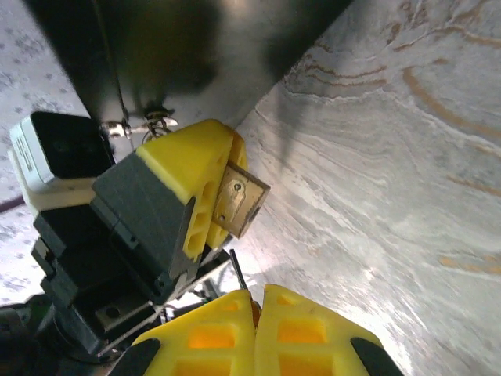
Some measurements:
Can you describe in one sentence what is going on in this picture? Two robot grippers are near a grey marbled surface, and the one on the left holds a small, squarish metal piece with a keyhole-like shape on it.
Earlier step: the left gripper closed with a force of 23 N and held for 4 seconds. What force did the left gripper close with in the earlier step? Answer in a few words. 23 N
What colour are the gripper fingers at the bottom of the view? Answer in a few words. Bright yellow
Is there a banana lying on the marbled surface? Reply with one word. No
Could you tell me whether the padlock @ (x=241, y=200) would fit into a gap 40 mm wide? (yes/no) Yes.
